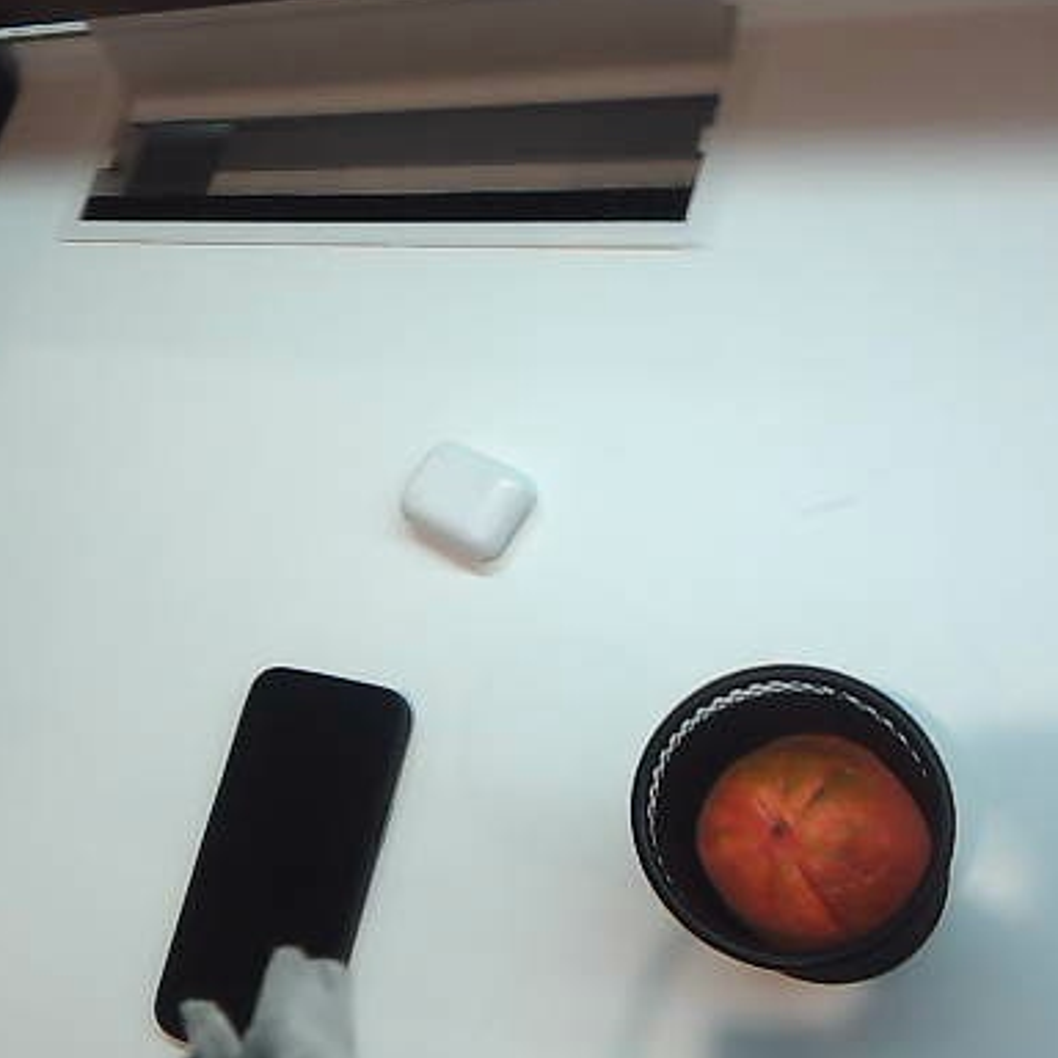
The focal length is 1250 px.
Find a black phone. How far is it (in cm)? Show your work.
Location: (298, 814)
Edges: (236, 1029), (338, 680)
Apparent size = sqrt((338 - 236)^2 + (1029 - 680)^2) = 364 px
Real size ≈ 15.1 cm
Distance = focal length * real size / apparent size = 1250 * 15.1 / 364 = 51.9 cm
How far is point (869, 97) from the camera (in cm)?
56.3
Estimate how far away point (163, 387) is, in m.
0.682
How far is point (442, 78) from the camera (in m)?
0.677
